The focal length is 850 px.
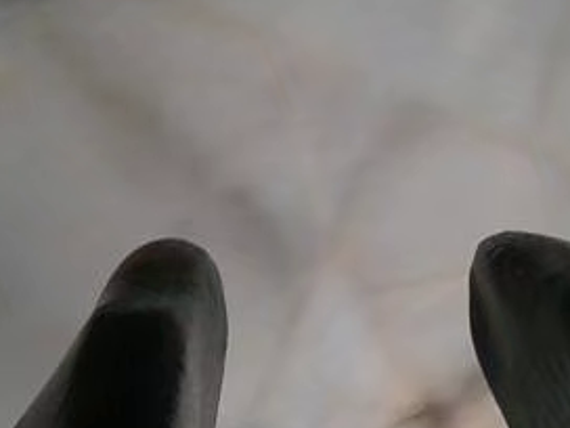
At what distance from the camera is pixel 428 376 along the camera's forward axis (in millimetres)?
657

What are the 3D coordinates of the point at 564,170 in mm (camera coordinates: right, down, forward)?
(228, -35, 695)

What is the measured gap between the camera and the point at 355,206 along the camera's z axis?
0.690 meters

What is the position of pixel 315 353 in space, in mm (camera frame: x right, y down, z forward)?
(24, 109, 664)

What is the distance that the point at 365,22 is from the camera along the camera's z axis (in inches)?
29.47

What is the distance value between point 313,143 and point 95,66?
21.3 cm

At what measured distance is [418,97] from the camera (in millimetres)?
719

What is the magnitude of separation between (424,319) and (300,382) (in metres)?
0.108

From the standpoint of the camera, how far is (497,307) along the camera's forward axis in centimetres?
9.3

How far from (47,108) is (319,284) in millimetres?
292

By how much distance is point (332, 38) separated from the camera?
2.443ft

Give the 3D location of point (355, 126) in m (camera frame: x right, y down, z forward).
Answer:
(0.059, -0.072, 0.712)

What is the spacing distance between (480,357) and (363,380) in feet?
1.857

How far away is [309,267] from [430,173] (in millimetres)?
126

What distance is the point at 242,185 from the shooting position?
703 millimetres

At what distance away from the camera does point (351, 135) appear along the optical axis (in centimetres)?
71.0

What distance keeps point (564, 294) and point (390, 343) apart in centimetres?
59.6

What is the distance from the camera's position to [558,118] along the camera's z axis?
0.713 meters
